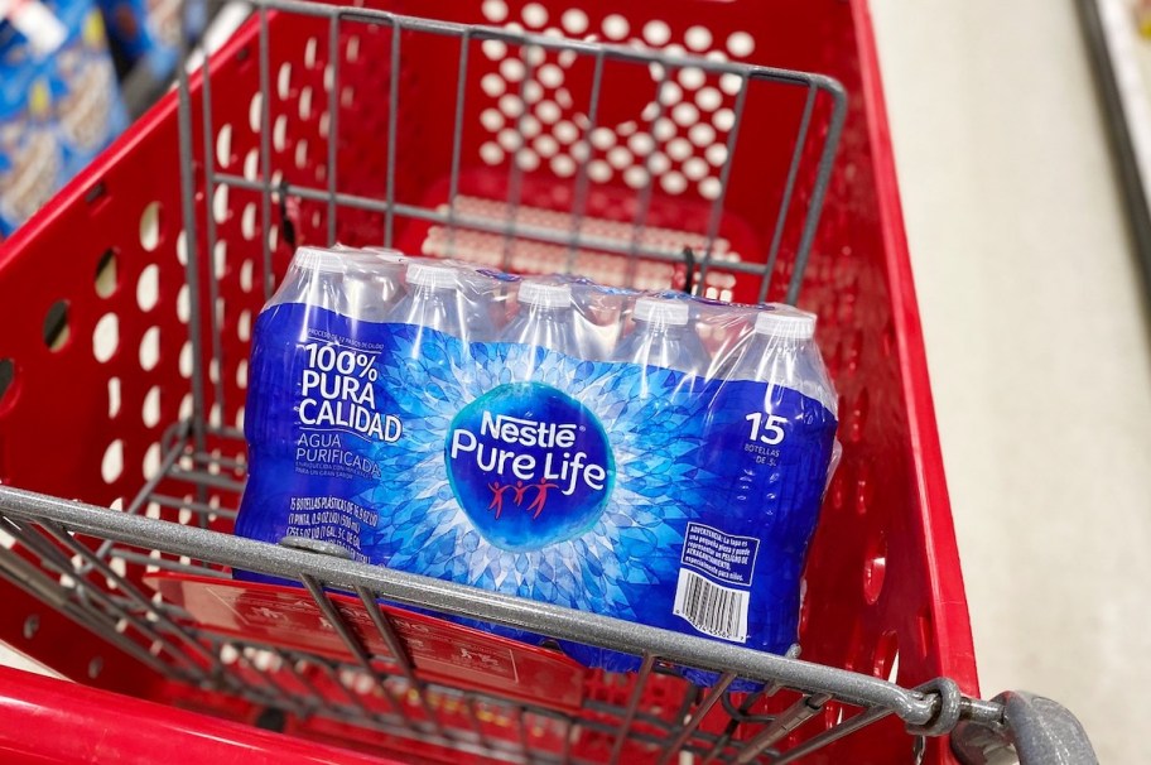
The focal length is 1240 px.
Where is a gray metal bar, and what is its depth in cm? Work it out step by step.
Pixel: (499, 227)
Endpoints: (222, 178), (760, 273)
Size in the image = √((760 − 222)² + (273 − 178)²) = 546 px
Physical size ≈ 38.3 cm
Distance = focal length × physical size / size in the image = 1240 × 38.3 / 546 = 87.0 cm
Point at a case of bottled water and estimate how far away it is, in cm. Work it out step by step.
Pixel: (544, 439)
Endpoints: (251, 379), (822, 495)
Size in the image = √((822 − 251)² + (495 − 379)²) = 583 px
Physical size ≈ 32.8 cm
Distance = focal length × physical size / size in the image = 1240 × 32.8 / 583 = 69.8 cm
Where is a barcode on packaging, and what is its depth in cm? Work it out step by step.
Pixel: (712, 606)
Endpoints: (677, 585), (746, 630)
Size in the image = √((746 − 677)² + (630 − 585)²) = 82 px
Physical size ≈ 4.5 cm
Distance = focal length × physical size / size in the image = 1240 × 4.5 / 82 = 68.0 cm
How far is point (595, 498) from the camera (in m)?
0.693
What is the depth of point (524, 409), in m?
0.694
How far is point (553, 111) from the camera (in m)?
1.164
